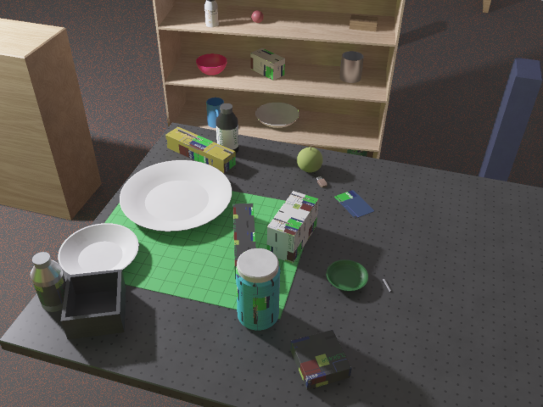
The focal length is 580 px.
* **the card at [354, 203] z-depth:** 132 centimetres.
* **the surface at [494, 244] compared to the surface at [49, 175], nearer:** The surface at [494, 244].
* **the box at [200, 149] range from camera:** 141 centimetres.
* **estimated depth of the jar at [258, 288]:** 97 centimetres.
* **the surface at [333, 52] camera distance:** 226 centimetres.
